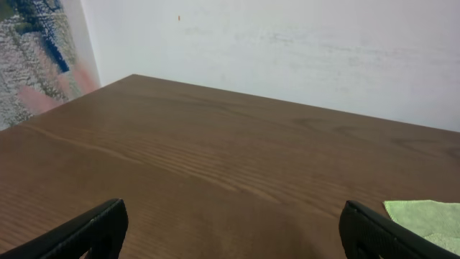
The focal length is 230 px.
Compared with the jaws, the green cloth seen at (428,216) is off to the right.
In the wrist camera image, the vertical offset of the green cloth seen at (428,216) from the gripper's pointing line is 16.9 cm down.
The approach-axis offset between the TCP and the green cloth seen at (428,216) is 15.6 cm.
